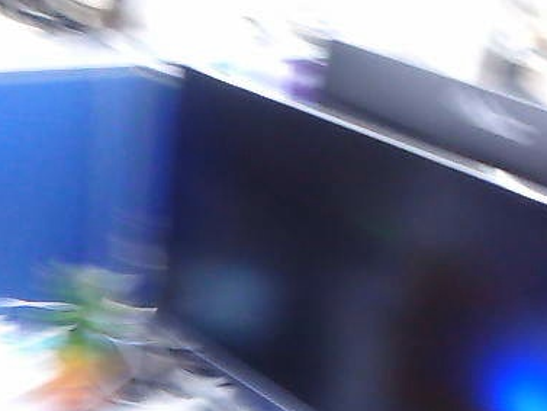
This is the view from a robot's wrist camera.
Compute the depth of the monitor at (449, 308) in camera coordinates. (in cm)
62.0 cm
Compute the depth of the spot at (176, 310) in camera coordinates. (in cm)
85.1 cm
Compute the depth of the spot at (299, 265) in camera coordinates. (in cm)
71.0 cm
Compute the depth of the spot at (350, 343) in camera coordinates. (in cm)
69.8 cm
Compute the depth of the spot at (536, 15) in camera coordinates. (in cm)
250.3 cm
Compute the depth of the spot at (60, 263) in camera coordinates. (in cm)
102.1 cm
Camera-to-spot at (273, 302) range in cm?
74.8 cm
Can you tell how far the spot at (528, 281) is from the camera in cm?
56.6 cm
